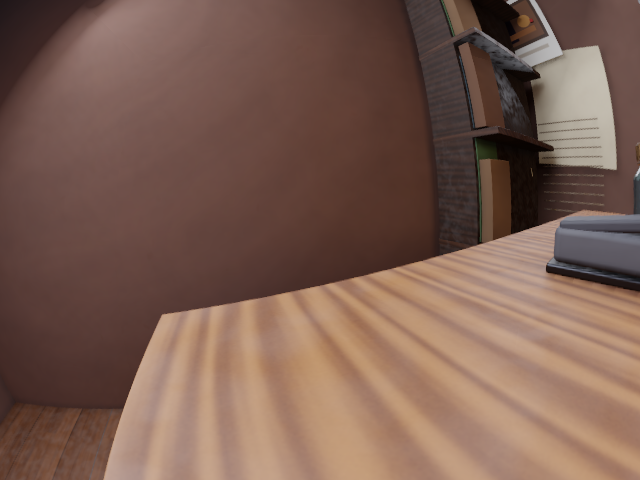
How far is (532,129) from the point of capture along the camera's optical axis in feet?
3.999

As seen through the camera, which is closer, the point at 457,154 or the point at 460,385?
the point at 460,385

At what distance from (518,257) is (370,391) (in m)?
0.249

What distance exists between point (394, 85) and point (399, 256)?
83.0 centimetres

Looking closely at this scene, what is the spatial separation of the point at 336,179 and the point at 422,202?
475mm

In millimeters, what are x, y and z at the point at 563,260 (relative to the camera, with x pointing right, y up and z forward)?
(220, -19, 163)

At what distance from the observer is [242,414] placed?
86 mm

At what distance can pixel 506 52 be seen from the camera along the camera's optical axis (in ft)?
2.667

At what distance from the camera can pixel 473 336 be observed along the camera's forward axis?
0.396ft

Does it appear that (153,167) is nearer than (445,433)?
No

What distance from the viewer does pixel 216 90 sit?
31.91 inches

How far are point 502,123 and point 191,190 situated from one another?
133.6 centimetres

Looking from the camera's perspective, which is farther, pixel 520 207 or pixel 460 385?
pixel 520 207

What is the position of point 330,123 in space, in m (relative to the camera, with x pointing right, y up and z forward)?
(0.043, 0.472, 0.988)

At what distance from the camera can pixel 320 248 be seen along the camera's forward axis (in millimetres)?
1046

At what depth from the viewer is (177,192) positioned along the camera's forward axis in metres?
0.820

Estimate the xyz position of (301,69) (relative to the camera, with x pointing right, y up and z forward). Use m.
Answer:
(-0.076, 0.696, 0.910)

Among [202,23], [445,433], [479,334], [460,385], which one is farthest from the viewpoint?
[202,23]

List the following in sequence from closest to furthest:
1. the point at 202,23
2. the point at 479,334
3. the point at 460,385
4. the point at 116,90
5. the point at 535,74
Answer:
the point at 460,385 < the point at 479,334 < the point at 116,90 < the point at 202,23 < the point at 535,74

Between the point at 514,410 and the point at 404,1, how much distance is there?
1.813 meters

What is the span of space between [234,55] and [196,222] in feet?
2.194

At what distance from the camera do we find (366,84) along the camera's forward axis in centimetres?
102.0

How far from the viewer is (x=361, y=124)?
1.037 meters
